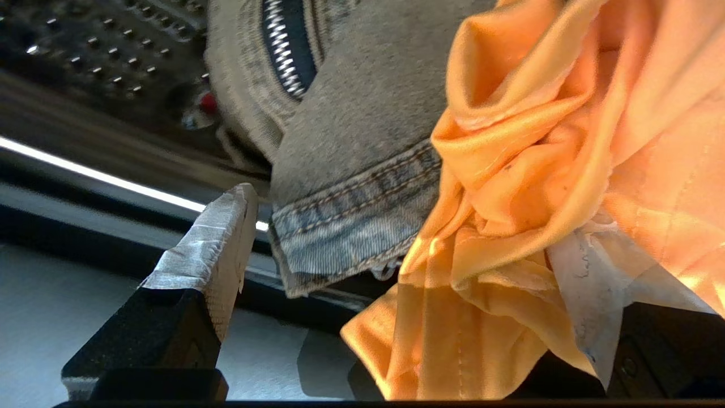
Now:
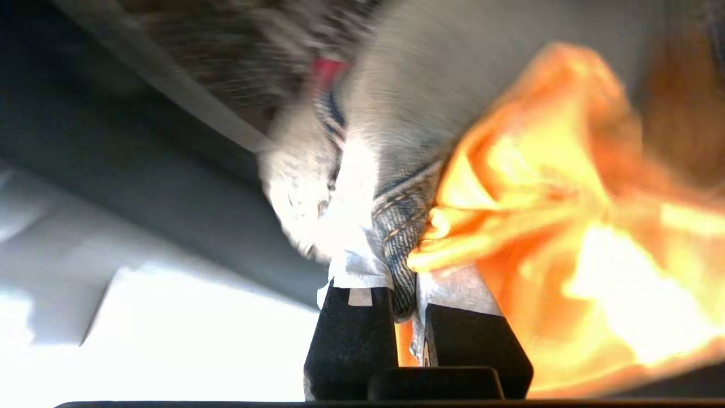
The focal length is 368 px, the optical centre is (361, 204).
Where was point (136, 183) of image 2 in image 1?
out of view
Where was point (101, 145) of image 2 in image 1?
out of view
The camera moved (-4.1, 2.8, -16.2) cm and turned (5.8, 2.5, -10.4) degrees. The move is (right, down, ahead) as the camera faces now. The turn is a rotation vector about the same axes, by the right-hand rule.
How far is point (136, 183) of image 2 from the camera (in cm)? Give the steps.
In image 1: out of view, so can't triangulate
Estimated depth ≈ 23.3 cm
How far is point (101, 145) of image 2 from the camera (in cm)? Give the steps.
In image 1: out of view, so can't triangulate
Estimated depth ≈ 21.8 cm
